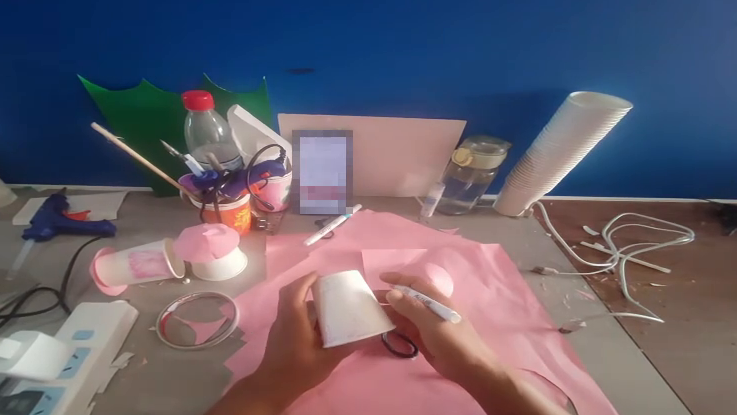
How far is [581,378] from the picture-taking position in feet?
1.089

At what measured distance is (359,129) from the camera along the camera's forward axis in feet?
1.616

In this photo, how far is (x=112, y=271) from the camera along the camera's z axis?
33.2cm

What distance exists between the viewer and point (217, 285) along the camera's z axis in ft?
1.247

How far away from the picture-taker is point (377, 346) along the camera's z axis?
331mm

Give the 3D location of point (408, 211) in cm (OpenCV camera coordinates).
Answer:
(6.6, 1.0, 54.8)

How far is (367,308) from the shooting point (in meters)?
0.264

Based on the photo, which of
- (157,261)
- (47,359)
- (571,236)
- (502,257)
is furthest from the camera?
(571,236)

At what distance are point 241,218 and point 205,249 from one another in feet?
0.317

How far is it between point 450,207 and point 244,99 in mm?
371

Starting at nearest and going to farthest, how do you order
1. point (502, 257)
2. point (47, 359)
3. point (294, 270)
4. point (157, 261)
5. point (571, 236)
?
point (47, 359) → point (157, 261) → point (294, 270) → point (502, 257) → point (571, 236)

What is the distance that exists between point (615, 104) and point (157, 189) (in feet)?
2.136

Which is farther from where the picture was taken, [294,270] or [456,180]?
[456,180]

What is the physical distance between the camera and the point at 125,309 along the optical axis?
31.4cm

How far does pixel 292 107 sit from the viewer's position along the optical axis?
42.6cm

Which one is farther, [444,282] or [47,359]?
[444,282]

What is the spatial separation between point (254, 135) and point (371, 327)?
0.357m

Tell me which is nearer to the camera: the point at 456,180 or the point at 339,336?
the point at 339,336

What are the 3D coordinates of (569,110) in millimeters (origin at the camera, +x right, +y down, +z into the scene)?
(247, -157, 434)

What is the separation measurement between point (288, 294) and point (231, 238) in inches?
5.31

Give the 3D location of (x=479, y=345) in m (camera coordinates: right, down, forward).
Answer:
(0.090, 0.151, 0.256)

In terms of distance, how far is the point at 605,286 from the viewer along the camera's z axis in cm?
45.4

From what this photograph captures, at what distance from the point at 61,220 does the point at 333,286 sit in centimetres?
44.6
